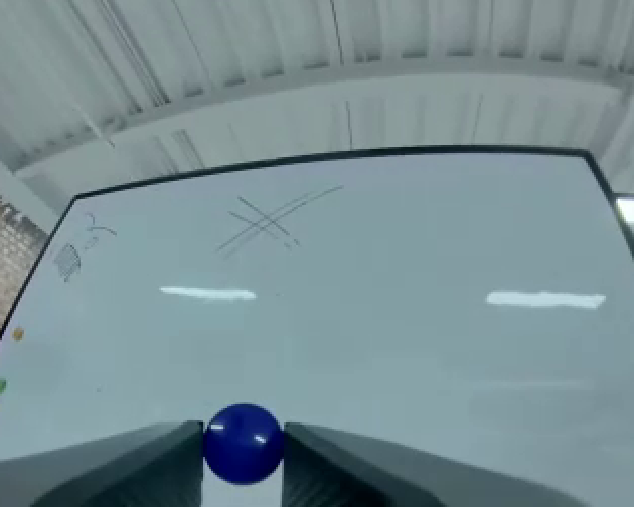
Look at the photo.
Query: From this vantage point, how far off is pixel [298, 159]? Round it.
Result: 57 cm
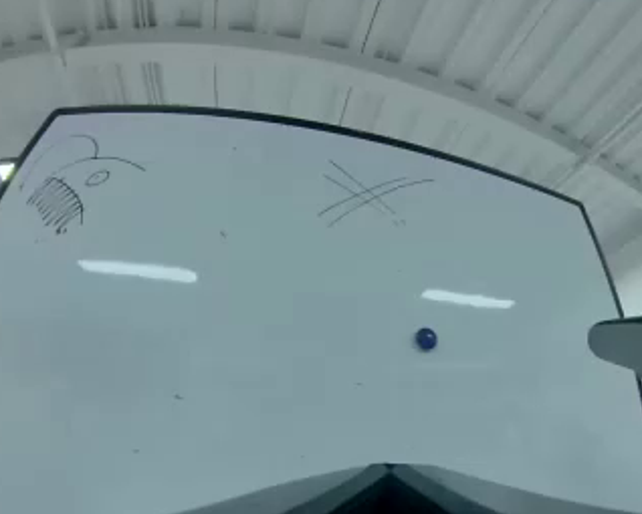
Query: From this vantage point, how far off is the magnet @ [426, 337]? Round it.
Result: 36 cm
